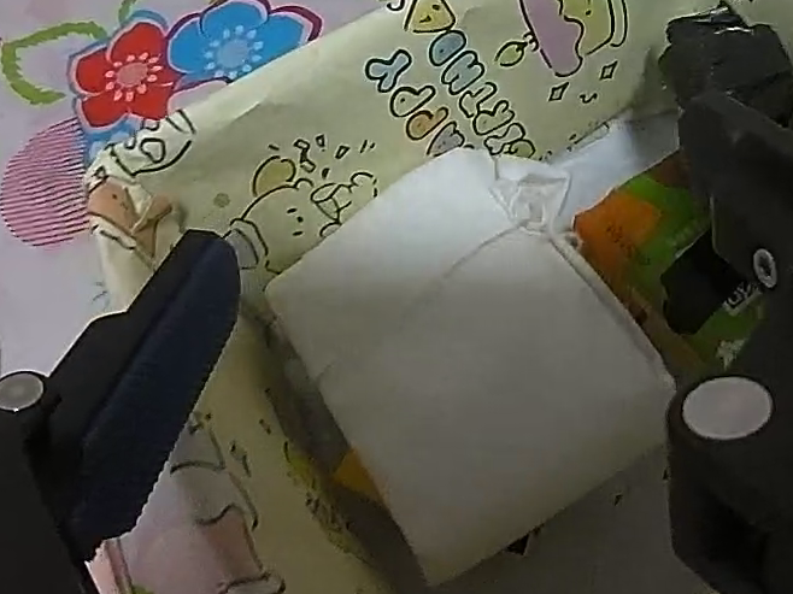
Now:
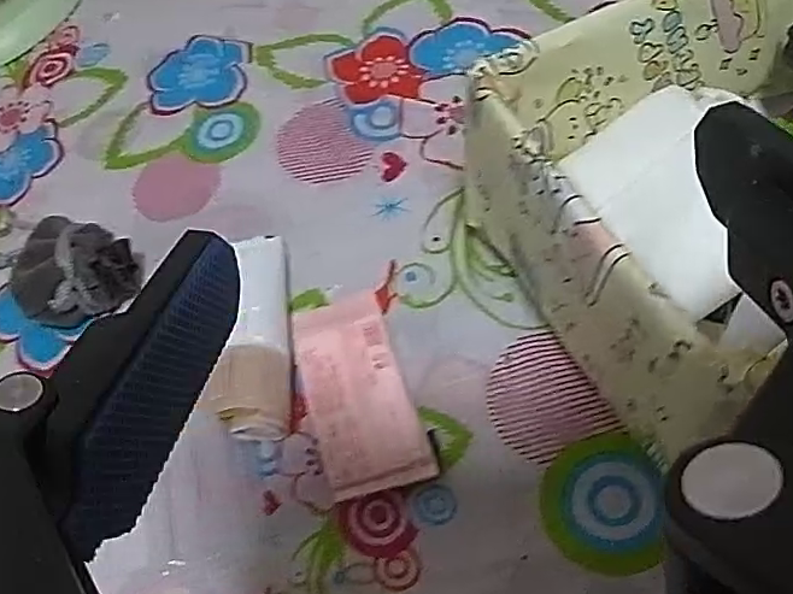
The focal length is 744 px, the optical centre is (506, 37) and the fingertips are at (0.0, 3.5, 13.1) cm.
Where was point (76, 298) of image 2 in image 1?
out of view
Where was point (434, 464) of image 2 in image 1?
out of view
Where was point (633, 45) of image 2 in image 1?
[377, 95]
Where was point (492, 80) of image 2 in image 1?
[113, 191]
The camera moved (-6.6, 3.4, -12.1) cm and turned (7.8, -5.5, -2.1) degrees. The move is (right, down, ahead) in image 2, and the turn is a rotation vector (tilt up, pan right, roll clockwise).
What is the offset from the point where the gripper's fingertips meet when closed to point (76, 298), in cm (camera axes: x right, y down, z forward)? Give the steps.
Same point in image 1: out of view, so can't triangulate
Estimated depth ~ 27.8 cm
Right of the camera ~ -19.3 cm
Down from the camera ~ 11.7 cm
From the fingertips = (right, down, depth) - fingertips = (-19.3, 11.7, 27.8) - (0.0, 3.5, 13.1) = (-19.3, 8.2, 14.7) cm
Is that point where the fingertips would close? no
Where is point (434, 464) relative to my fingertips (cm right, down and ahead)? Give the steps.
Same point in image 1: out of view, so can't triangulate
Estimated depth ~ 23.4 cm
Right of the camera ~ -2.6 cm
Down from the camera ~ 15.3 cm
From the fingertips = (right, down, depth) - fingertips = (-2.6, 15.3, 23.4) - (0.0, 3.5, 13.1) = (-2.6, 11.8, 10.3) cm
Is that point where the fingertips would close? no
